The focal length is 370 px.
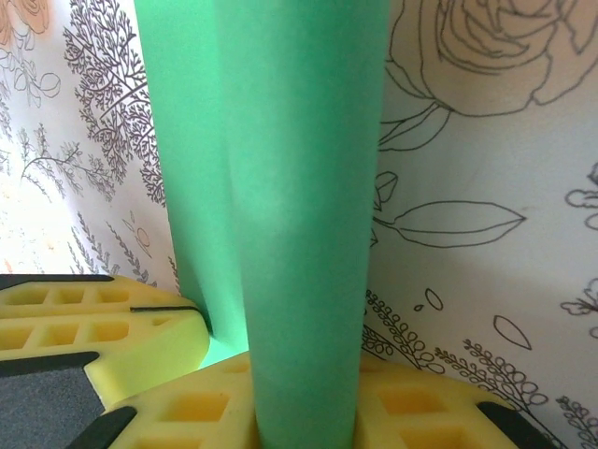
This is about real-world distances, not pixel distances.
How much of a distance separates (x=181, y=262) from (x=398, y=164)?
0.084 metres

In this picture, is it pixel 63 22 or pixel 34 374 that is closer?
pixel 34 374

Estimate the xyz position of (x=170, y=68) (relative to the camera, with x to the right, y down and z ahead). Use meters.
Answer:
(-0.032, -0.038, 0.088)

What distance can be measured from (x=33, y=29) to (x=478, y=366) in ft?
0.561

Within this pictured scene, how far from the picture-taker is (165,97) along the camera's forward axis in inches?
3.67

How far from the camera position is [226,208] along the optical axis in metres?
0.093

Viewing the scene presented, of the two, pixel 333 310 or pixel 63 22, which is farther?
pixel 63 22

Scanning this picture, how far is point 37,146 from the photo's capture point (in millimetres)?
169

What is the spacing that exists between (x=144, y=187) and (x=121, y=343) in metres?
0.050

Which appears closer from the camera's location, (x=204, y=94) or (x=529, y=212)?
(x=529, y=212)

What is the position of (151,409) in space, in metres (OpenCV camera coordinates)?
(-0.026, 0.031, 0.062)

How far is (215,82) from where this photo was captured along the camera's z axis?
79mm

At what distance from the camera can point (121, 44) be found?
99 mm

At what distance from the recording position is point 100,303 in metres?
0.114

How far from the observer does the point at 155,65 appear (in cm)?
9.1

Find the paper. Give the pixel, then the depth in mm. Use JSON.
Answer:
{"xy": [299, 187], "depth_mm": 42}

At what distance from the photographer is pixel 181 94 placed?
88 mm
